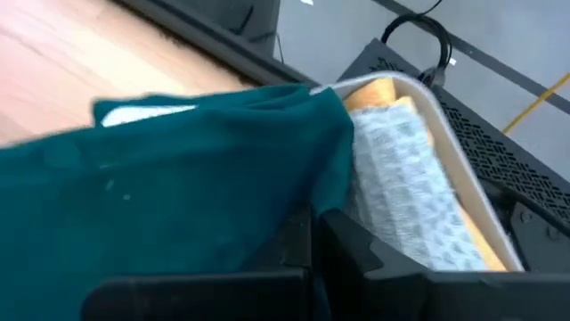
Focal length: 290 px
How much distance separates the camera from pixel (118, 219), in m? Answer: 0.142 metres
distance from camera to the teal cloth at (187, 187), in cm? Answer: 13.8 centimetres
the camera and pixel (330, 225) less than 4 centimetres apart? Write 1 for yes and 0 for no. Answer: 0
